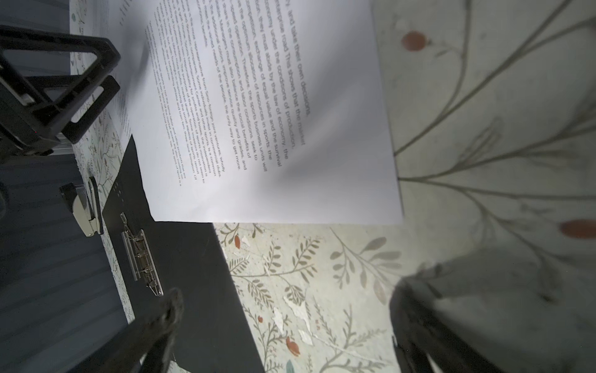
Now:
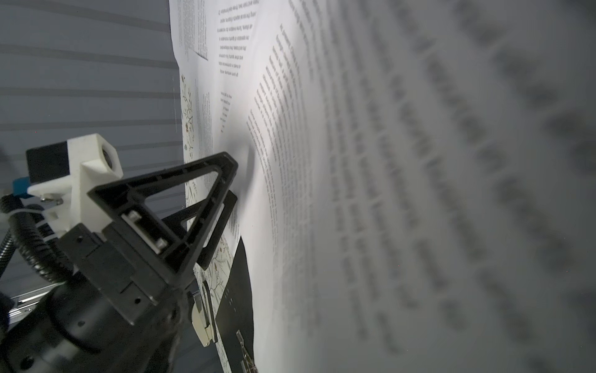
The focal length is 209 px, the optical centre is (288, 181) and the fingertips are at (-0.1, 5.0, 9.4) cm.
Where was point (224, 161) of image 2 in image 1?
[105, 47]
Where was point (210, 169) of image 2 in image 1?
[88, 49]
